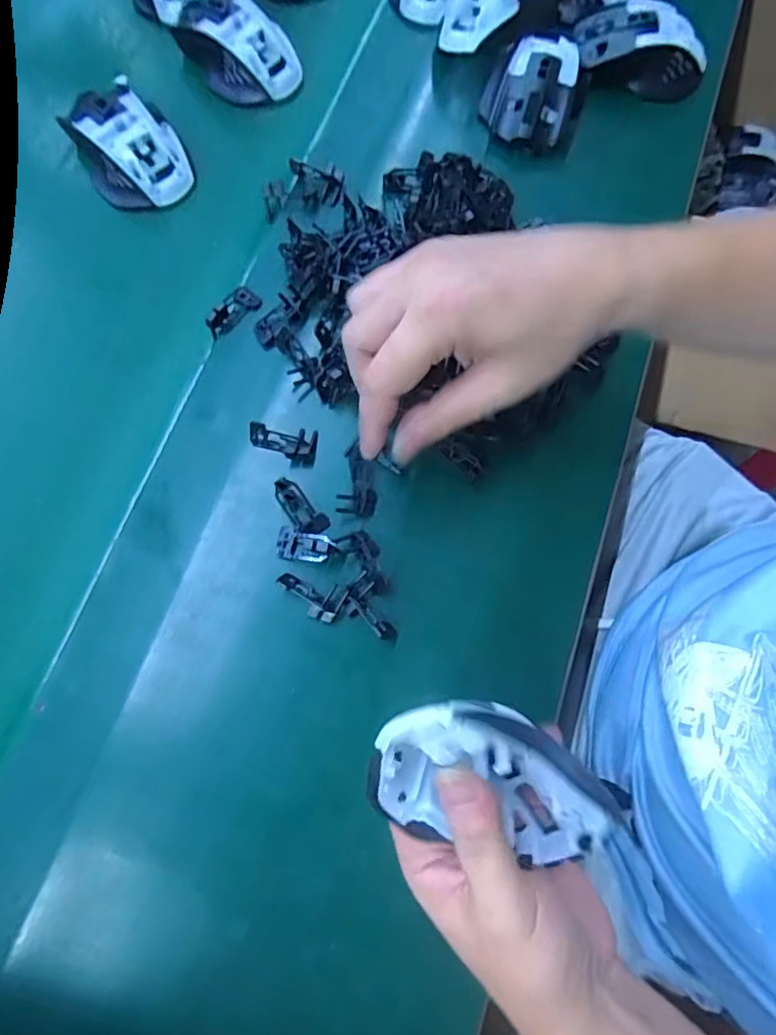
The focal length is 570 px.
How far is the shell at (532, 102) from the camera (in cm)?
45.7
